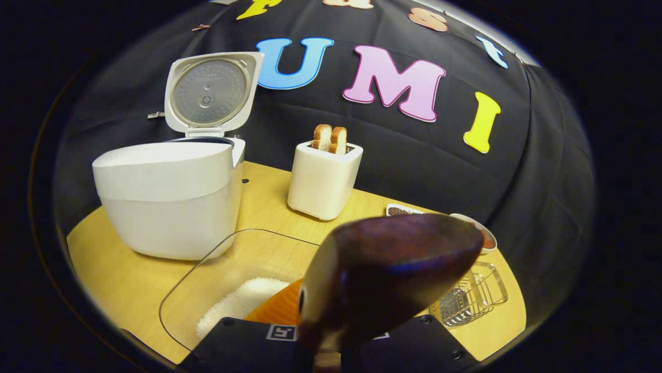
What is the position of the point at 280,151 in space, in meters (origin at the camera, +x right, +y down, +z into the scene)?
(-0.202, -0.161, 0.698)

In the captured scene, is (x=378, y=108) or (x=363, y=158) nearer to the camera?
(x=378, y=108)

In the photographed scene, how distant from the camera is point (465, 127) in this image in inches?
21.26

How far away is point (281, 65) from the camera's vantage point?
0.545 m

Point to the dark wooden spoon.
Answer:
(386, 272)

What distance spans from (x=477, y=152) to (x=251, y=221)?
847mm

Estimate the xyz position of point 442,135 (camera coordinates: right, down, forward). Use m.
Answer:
(0.424, -0.227, 0.573)

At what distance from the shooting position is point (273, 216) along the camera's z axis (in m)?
0.378

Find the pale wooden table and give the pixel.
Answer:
(114,272)

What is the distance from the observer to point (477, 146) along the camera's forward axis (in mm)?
558

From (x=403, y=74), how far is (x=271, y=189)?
0.648m

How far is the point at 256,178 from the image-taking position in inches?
21.47

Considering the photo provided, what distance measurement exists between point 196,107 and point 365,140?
0.552m

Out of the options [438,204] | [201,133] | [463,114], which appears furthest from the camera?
[438,204]

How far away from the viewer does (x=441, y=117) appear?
0.548 meters

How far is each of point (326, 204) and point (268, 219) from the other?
0.423 feet

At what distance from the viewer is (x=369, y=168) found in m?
0.671

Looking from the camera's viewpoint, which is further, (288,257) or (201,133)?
(201,133)

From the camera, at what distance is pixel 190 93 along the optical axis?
11.06 inches
